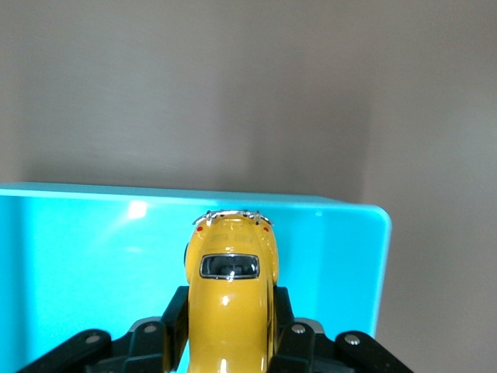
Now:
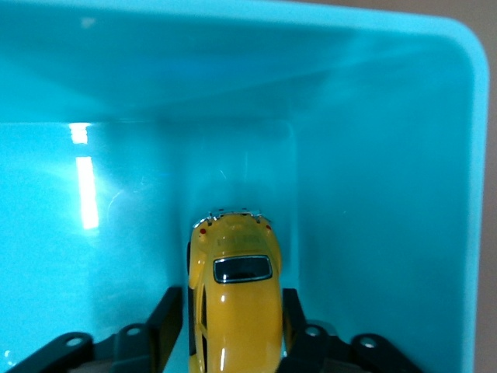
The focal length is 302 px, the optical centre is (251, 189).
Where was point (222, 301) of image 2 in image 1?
moved
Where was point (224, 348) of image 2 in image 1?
moved
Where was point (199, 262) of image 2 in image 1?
moved
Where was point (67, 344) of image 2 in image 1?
on the gripper
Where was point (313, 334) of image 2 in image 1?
on the gripper
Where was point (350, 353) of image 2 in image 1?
on the gripper
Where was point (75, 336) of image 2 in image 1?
on the gripper
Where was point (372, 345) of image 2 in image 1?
on the gripper
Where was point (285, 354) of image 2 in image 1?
on the gripper
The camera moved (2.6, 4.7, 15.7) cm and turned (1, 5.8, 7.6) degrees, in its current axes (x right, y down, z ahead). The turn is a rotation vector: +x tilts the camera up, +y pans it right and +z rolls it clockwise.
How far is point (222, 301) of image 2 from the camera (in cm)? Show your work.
Same point in image 1: it moved, so can't triangulate
Depth by eye ≈ 12.3 cm
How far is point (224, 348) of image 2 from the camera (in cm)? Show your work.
Same point in image 1: it moved, so can't triangulate
Depth by eye ≈ 12.0 cm
